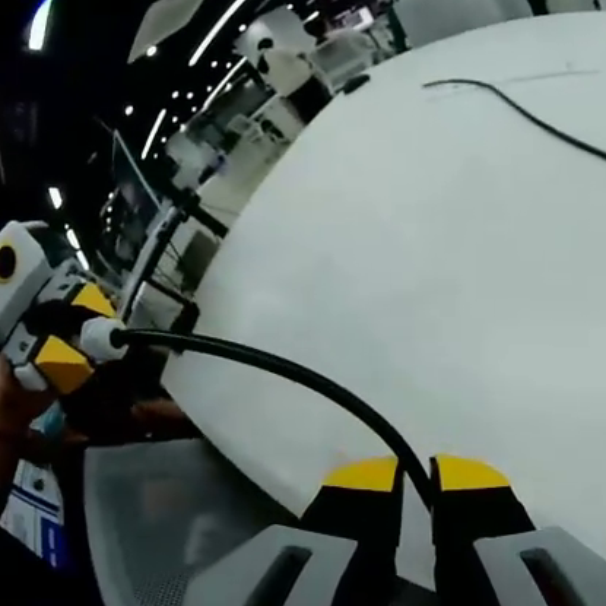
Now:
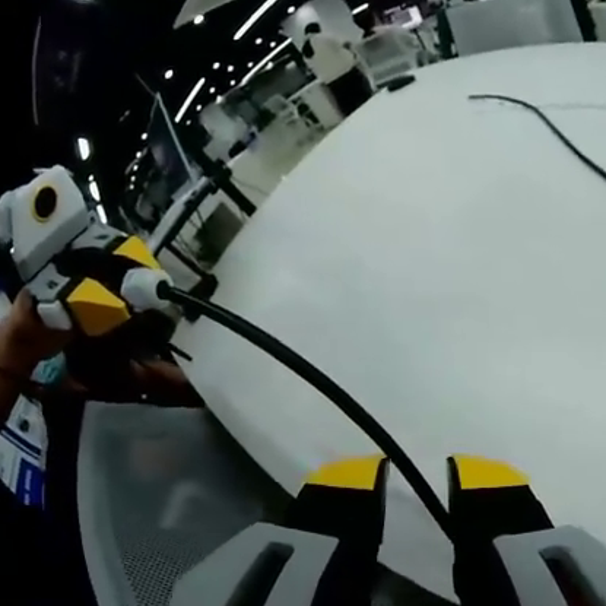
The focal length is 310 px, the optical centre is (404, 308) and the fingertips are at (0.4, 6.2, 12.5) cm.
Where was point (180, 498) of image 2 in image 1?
[193, 534]
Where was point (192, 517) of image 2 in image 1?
[207, 551]
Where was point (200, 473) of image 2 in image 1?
[211, 506]
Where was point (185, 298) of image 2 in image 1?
[158, 335]
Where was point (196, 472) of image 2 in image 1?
[205, 506]
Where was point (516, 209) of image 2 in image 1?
[481, 189]
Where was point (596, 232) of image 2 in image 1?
[571, 201]
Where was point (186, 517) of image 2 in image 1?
[204, 551]
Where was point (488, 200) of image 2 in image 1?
[452, 184]
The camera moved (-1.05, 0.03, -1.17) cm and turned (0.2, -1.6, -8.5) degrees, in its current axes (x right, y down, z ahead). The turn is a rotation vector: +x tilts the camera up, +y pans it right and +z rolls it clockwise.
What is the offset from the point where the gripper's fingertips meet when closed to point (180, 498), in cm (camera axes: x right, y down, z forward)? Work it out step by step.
Same point in image 1: (193, 534)
Lens distortion: too large to triangulate
Estimated depth ≈ 18.4 cm
Right of the camera ≈ -20.4 cm
Down from the camera ≈ 17.3 cm
Offset = (right, down, depth) − fingertips = (-20.4, 17.3, 18.4) − (0.4, 6.2, 12.5) = (-20.8, 11.1, 5.9) cm
Between the fingers? no
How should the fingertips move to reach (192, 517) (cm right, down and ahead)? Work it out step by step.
Same point in image 1: (207, 551)
Lens distortion: too large to triangulate
Estimated depth ≈ 17.1 cm
Right of the camera ≈ -18.3 cm
Down from the camera ≈ 18.0 cm
Offset = (right, down, depth) − fingertips = (-18.3, 18.0, 17.1) − (0.4, 6.2, 12.5) = (-18.7, 11.8, 4.6) cm
Between the fingers? no
